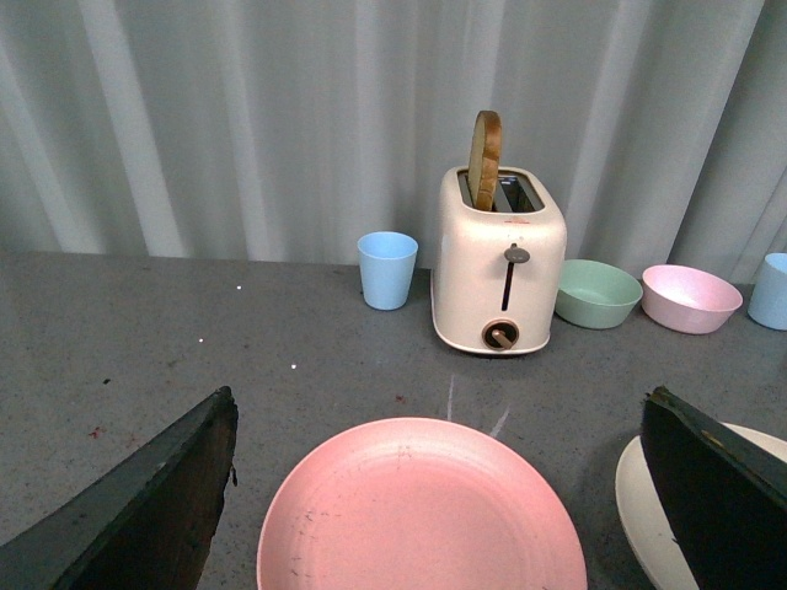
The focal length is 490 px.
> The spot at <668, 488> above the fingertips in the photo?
No.
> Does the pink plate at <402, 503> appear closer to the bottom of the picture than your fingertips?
Yes.
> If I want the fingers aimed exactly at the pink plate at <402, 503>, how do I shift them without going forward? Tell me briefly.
Approximately 0.0 inches to the left and 10.9 inches down.
